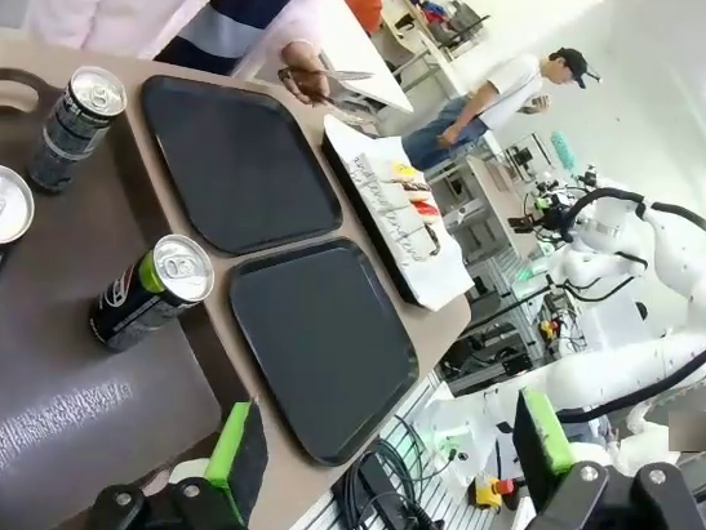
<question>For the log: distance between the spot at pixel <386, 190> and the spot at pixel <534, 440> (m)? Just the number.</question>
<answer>0.761</answer>
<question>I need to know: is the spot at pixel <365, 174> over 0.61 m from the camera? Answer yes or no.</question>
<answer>yes</answer>
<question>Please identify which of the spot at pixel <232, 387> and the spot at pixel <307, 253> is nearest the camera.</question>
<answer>spot at pixel <232, 387></answer>
